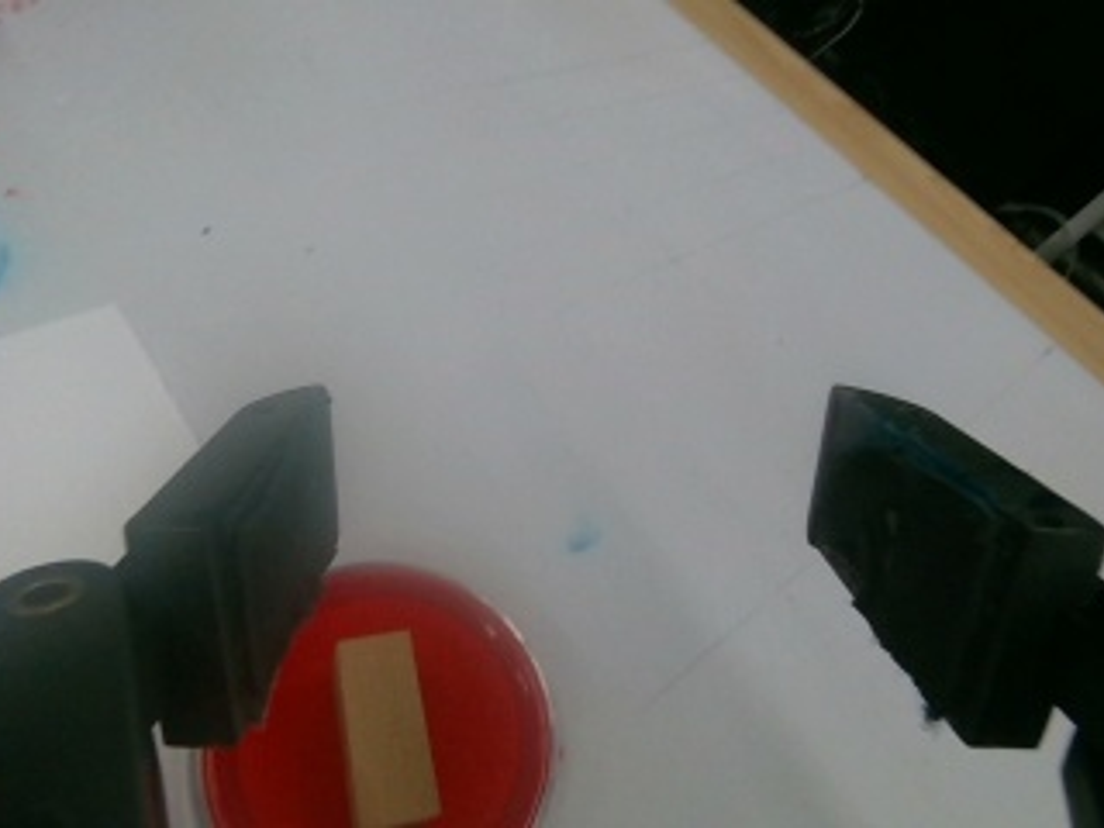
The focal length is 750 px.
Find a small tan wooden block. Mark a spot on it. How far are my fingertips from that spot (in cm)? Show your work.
Where the fingertips would meet: at (574, 471), depth ~ 11.2 cm
Small tan wooden block: at (381, 715), depth ~ 14.1 cm
Ahead = object depth - fingertip depth = 14.1 - 11.2 = 2.9 cm
Right of the fingertips ~ -3.4 cm
Down from the fingertips ~ 4.8 cm
Total distance = sqrt(ahead**2 + right**2 + down**2) = sqrt(2.9**2 + (-3.4)**2 + 4.8**2) = 6.6 cm
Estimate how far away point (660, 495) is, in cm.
23.5
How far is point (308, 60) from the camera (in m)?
0.31
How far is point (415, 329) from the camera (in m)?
0.24
